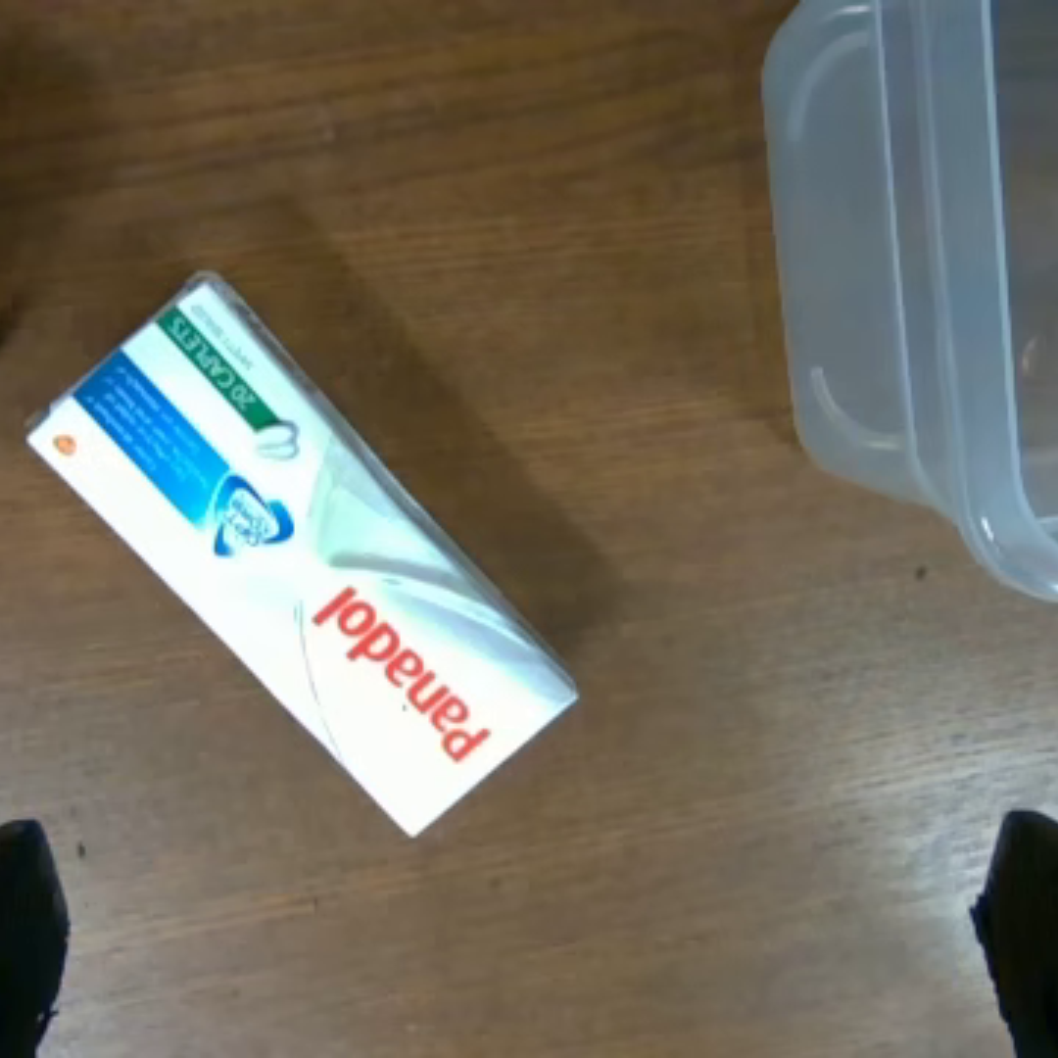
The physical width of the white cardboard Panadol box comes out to 50 mm.
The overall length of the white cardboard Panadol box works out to 118 mm.
